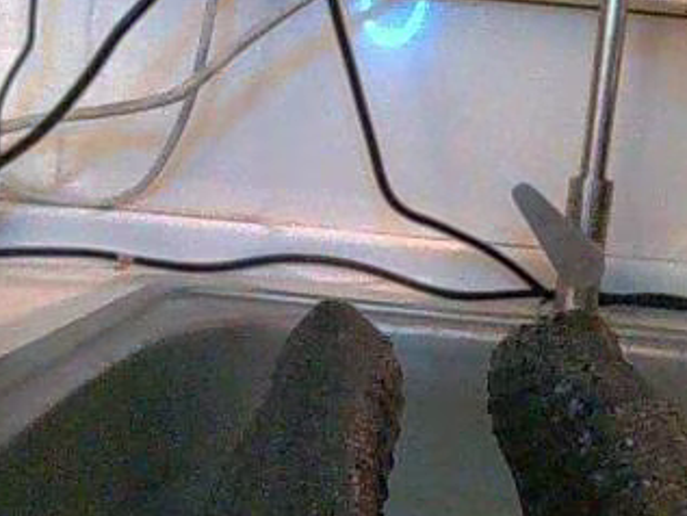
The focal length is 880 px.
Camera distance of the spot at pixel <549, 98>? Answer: About 56.6 centimeters
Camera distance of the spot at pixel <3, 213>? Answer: About 59.2 centimeters
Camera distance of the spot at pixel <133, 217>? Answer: About 59.3 centimeters
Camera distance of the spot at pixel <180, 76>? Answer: About 57.4 centimeters
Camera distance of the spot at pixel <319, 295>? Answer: About 53.1 centimeters
